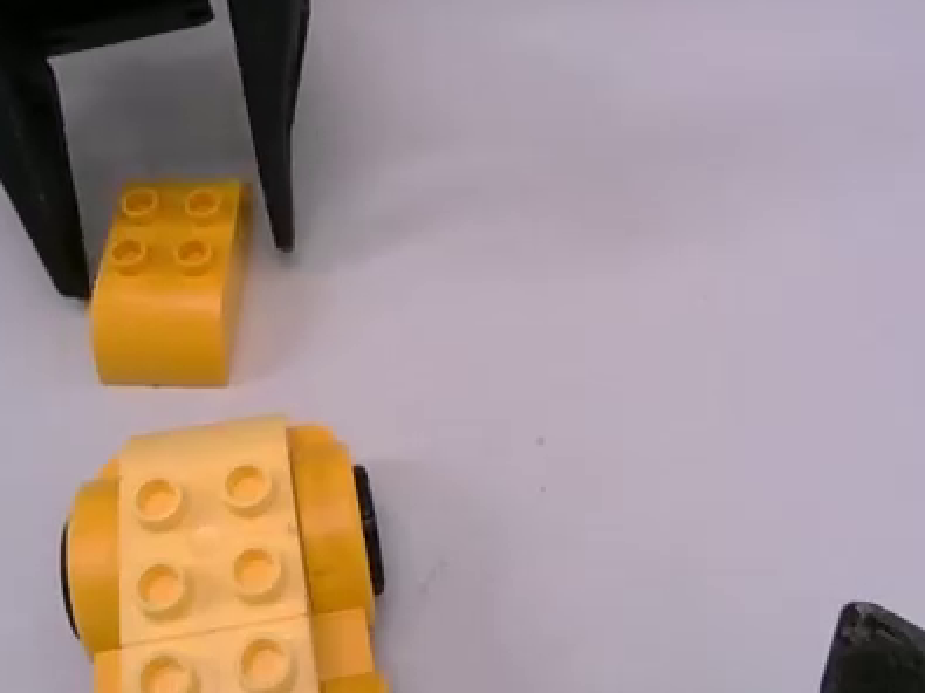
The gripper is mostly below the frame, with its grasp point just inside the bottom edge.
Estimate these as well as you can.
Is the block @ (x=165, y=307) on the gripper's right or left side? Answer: Left
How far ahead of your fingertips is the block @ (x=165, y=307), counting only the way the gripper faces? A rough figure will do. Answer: 13 centimeters
